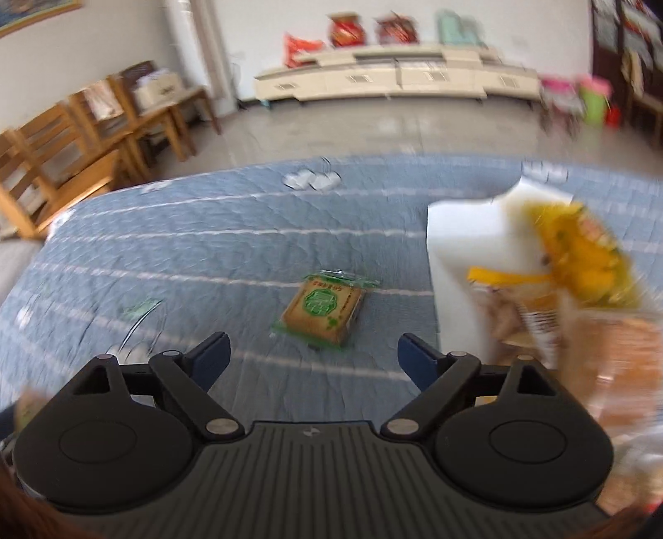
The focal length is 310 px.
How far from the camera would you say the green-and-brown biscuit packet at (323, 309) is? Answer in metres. 0.198
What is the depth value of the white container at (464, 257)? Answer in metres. 0.213
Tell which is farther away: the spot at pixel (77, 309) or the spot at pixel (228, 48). spot at pixel (228, 48)
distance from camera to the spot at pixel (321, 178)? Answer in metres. 0.326
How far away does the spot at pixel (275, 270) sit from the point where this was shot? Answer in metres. 0.239
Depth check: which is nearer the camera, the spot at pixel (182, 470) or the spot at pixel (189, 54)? spot at pixel (182, 470)
